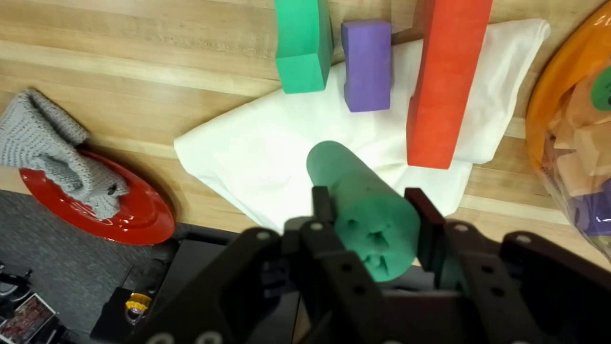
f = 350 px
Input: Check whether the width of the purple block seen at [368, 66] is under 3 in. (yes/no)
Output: Yes.
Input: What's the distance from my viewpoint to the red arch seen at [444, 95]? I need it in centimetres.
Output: 26.7
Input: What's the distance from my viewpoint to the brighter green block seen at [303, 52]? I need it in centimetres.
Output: 28.4
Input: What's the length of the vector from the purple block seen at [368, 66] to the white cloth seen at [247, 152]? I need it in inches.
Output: 7.5
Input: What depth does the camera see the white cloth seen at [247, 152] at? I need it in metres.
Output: 0.430
